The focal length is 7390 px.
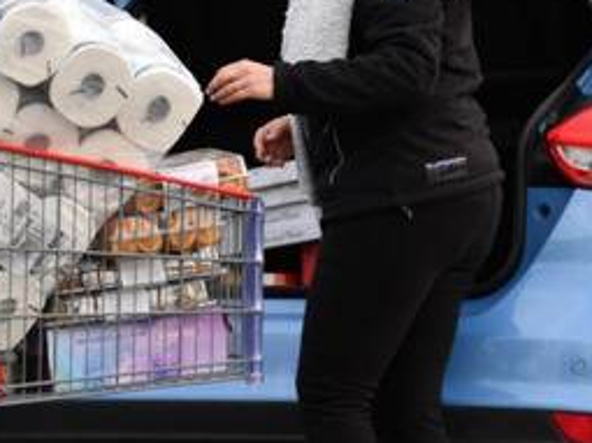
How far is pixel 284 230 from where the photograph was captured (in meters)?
15.4

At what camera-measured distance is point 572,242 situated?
14.6 metres

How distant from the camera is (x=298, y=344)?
48.8ft

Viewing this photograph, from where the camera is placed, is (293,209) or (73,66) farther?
(293,209)

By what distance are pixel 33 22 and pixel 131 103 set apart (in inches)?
10.2

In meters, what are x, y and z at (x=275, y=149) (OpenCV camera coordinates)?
(-0.04, -0.14, 14.88)

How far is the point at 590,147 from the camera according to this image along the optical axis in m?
14.7

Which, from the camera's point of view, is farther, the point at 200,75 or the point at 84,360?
the point at 200,75

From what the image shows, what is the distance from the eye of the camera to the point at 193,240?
13.5 m

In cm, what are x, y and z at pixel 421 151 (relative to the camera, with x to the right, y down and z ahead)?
(24, -13, 1426)

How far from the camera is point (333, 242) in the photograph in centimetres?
1441

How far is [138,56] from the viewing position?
525 inches

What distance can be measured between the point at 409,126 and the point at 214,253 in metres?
0.83

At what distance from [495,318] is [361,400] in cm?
44

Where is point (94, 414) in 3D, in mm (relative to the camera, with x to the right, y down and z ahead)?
(-411, 393, 15050)

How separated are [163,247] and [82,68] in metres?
0.46

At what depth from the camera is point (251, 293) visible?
13.7m

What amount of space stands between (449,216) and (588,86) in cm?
72

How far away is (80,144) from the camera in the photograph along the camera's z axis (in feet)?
43.2

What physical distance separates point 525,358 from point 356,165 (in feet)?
1.90
